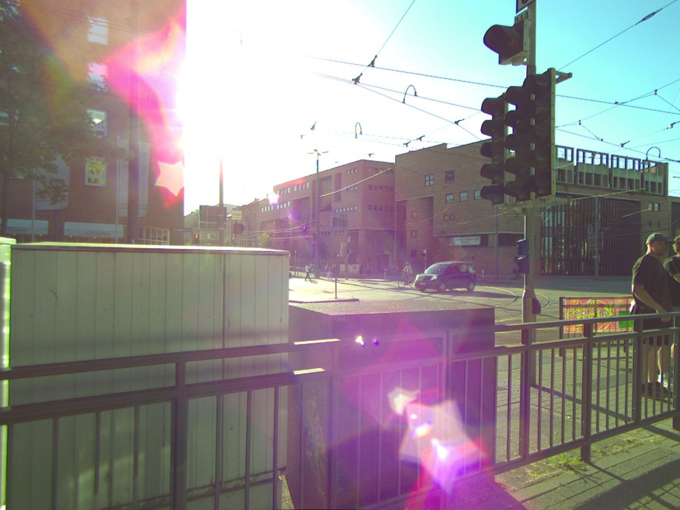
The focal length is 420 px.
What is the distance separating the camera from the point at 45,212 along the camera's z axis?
23.2 m

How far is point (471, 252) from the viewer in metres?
59.6

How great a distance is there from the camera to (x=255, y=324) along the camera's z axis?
10119 mm

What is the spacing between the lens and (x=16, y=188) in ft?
74.0

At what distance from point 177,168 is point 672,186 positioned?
105ft

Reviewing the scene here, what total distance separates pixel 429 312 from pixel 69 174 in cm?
2237

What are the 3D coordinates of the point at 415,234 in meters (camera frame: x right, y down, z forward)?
(13.31, -3.44, 74.40)

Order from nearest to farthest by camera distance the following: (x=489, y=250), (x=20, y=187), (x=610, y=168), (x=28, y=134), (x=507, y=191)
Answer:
(x=507, y=191) < (x=28, y=134) < (x=20, y=187) < (x=489, y=250) < (x=610, y=168)

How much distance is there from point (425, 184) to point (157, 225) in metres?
53.1

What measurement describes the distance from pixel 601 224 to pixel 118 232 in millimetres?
69260

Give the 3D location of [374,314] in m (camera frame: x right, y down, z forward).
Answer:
(1.02, 1.72, 12.66)

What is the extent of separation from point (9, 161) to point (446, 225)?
64.7m

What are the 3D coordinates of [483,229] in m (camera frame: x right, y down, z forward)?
(21.76, -3.64, 64.67)

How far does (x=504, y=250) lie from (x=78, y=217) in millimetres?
55666

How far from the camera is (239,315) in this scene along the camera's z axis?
38.9 feet

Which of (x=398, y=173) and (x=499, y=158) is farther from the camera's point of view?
(x=398, y=173)

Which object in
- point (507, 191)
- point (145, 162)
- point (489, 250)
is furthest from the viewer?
point (489, 250)

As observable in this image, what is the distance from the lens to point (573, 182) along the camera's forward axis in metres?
71.4

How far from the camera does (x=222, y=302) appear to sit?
15.1 m

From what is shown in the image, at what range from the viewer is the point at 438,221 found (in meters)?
70.8

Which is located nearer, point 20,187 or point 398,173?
point 20,187

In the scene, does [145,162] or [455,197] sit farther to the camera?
[455,197]

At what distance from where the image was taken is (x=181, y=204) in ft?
89.7
